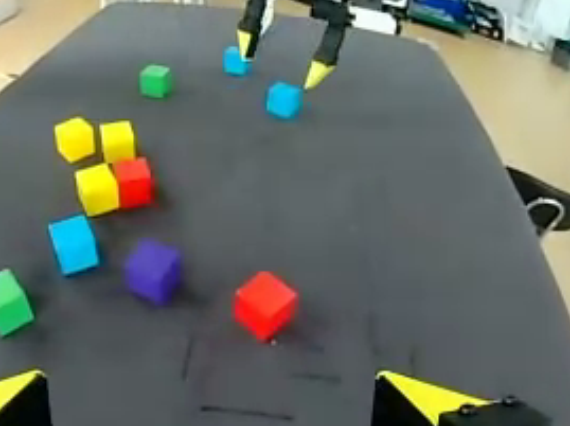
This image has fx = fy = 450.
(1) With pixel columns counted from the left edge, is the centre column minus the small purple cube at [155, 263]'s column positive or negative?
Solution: Positive
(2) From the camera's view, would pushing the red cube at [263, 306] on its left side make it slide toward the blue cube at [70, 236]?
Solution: No
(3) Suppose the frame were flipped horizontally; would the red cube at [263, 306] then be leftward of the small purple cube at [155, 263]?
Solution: Yes
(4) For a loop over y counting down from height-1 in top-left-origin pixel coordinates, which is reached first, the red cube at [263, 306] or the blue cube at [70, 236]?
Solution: The red cube
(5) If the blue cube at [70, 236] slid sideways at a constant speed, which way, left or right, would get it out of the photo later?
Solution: Right
